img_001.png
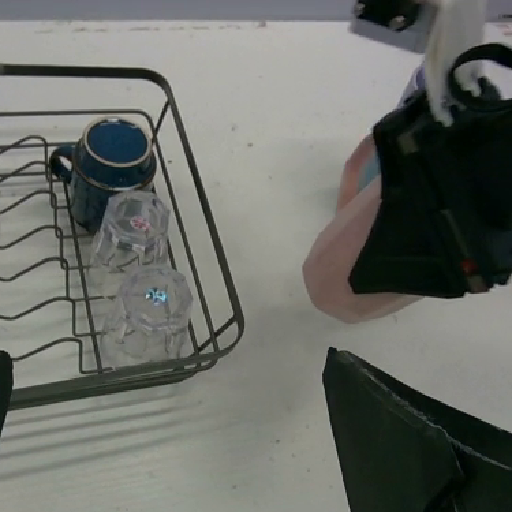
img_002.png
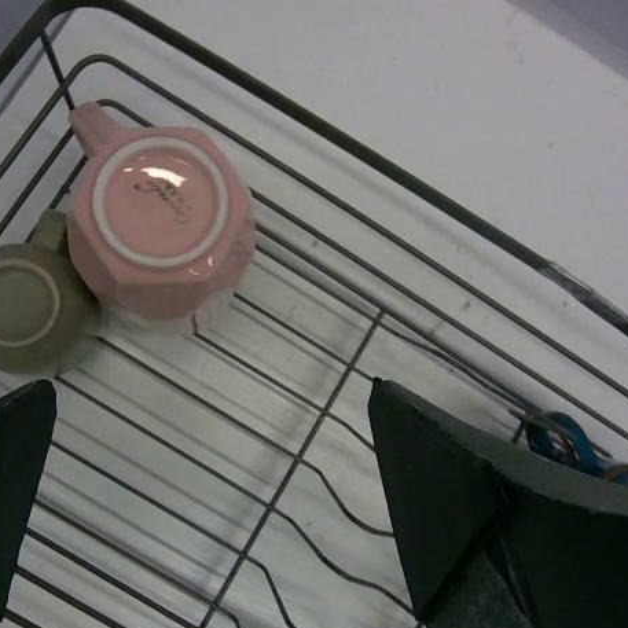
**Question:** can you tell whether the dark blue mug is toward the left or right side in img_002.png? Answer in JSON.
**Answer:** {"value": "right"}

